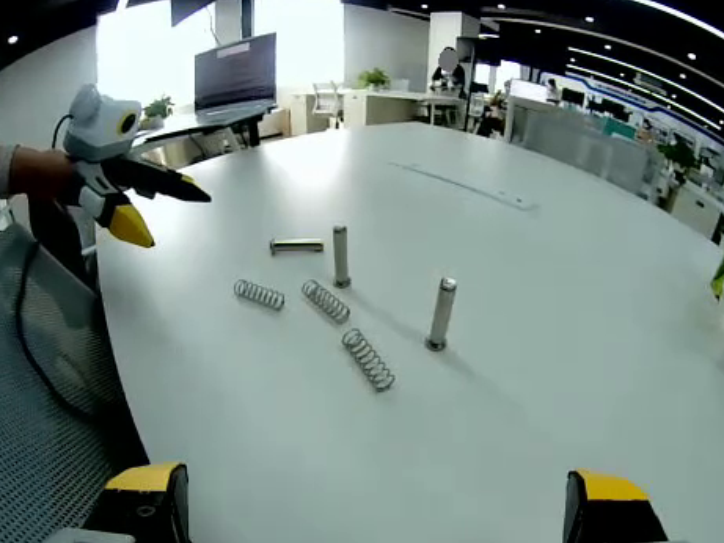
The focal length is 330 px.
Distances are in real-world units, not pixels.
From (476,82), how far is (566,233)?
4186 millimetres

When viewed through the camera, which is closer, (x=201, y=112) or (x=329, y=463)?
(x=329, y=463)

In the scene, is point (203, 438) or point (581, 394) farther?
point (581, 394)

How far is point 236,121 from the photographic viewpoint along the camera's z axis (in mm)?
768

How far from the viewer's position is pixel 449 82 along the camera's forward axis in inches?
146.24

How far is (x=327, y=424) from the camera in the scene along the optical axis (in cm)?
19.0

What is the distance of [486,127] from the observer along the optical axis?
392.3 centimetres

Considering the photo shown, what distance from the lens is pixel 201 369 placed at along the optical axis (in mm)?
224

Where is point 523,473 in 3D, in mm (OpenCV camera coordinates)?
(99, 118, 156)

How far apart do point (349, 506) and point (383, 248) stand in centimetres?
27.3

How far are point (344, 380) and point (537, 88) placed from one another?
10.322 ft

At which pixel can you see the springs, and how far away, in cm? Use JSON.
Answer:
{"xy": [368, 360], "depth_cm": 22.7}

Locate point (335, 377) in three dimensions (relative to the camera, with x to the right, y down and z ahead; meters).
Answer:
(-0.019, 0.073, 0.222)

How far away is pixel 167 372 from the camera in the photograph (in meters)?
0.22

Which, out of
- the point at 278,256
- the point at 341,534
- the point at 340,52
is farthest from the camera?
the point at 340,52

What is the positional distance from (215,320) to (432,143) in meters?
0.83

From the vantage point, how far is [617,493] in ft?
0.20

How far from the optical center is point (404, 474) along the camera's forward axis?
6.37 inches
